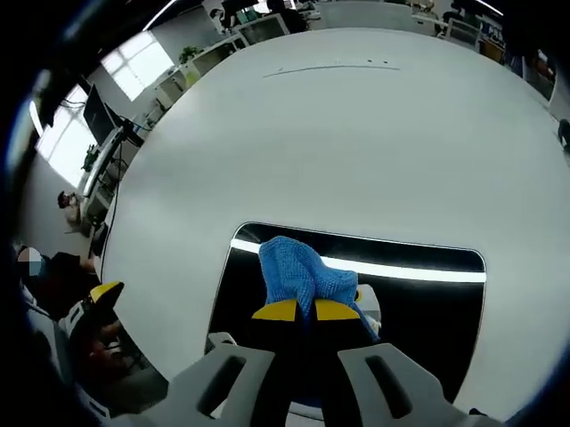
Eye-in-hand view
Tell me if the point at (x=338, y=217) is beyond 6 centimetres from the camera. Yes or no?
Yes
Which lies at a shorter distance from the camera: the round white table seen at (x=356, y=133) or the blue cleaning cloth seen at (x=298, y=271)?
The blue cleaning cloth
The point at (x=341, y=275) is how far from the camera?
11.0 centimetres
Depth of the point at (x=275, y=124) from the viewer?
24.0 centimetres
Which is closest to the camera between the point at (x=241, y=63) and the point at (x=186, y=169)?
The point at (x=186, y=169)
